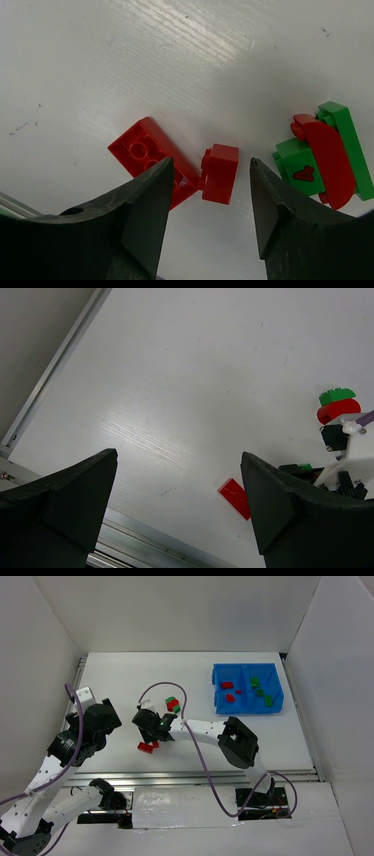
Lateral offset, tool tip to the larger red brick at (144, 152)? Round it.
left 5 cm

